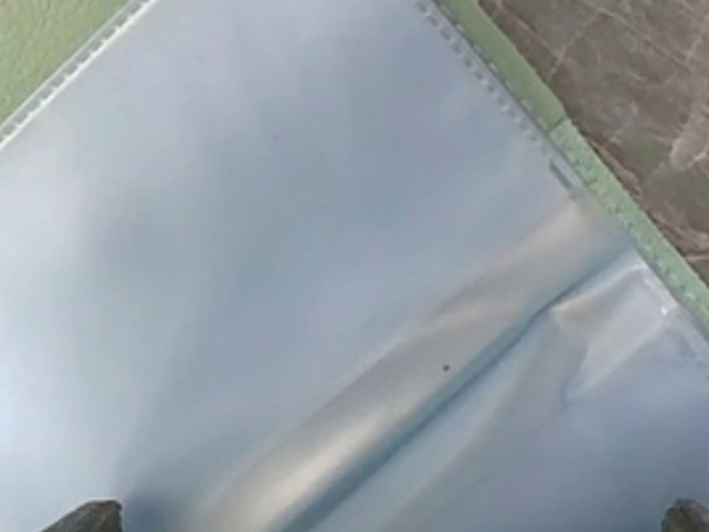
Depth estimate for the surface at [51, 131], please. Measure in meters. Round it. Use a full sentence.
The distance from the camera to the surface at [51, 131] is 0.16 meters.

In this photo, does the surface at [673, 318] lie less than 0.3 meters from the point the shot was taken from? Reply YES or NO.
YES

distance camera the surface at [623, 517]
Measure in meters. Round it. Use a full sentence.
The surface at [623, 517] sits 0.15 meters from the camera.

